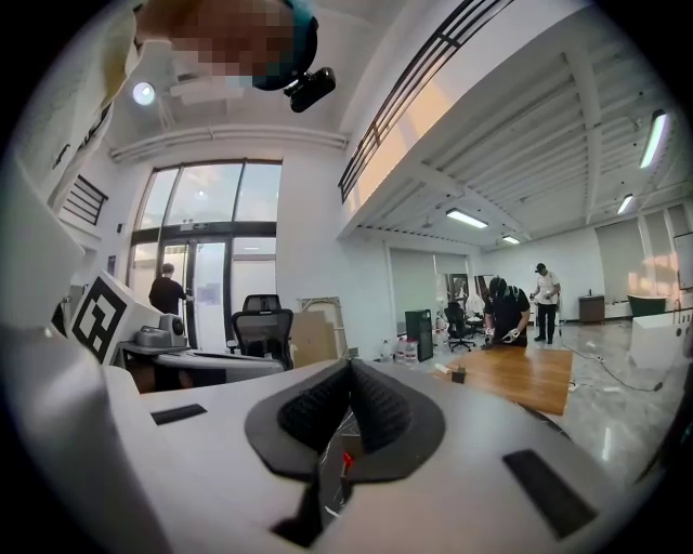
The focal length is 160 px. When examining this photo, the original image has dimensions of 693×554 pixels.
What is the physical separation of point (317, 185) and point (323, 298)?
8.482 ft

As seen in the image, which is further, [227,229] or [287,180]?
[287,180]

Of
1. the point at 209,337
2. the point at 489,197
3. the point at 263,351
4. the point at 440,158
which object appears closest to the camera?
the point at 263,351

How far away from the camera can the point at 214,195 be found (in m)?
2.793

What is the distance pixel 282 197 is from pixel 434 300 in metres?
4.806

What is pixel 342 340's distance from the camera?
115.50 inches

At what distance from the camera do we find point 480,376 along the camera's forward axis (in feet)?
3.220

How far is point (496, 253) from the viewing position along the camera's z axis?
4453mm

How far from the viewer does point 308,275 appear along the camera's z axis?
3.148 meters

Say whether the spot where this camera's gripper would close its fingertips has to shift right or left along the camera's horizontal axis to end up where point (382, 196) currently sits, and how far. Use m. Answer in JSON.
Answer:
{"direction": "right", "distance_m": 0.442}

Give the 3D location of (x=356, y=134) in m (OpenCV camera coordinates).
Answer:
(0.155, -3.235, 2.981)

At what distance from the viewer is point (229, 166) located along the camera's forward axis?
297.3 centimetres

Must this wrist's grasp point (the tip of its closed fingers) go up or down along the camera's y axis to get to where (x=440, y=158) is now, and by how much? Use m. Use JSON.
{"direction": "up", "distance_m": 1.493}

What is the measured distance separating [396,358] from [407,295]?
1.591 metres

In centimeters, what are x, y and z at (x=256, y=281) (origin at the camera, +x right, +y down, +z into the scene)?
(-188.5, 8.7, 300.7)

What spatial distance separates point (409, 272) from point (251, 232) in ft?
12.861

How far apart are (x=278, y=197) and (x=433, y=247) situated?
426.9 centimetres

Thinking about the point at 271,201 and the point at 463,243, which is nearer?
the point at 271,201

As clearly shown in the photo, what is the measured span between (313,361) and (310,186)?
3671 millimetres

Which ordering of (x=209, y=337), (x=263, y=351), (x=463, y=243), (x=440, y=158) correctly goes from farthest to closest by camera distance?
1. (x=463, y=243)
2. (x=209, y=337)
3. (x=440, y=158)
4. (x=263, y=351)

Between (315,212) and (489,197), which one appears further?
(315,212)

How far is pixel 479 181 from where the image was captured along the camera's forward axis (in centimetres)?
183.6

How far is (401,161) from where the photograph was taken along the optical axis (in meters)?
1.381

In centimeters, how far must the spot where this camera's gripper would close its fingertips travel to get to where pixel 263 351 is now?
158.5

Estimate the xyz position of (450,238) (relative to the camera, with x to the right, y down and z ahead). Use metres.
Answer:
(3.066, -1.185, 4.413)

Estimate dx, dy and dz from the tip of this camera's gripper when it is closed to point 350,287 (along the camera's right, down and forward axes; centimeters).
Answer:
(1.5, 15.4, 332.0)

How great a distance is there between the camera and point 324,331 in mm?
2888
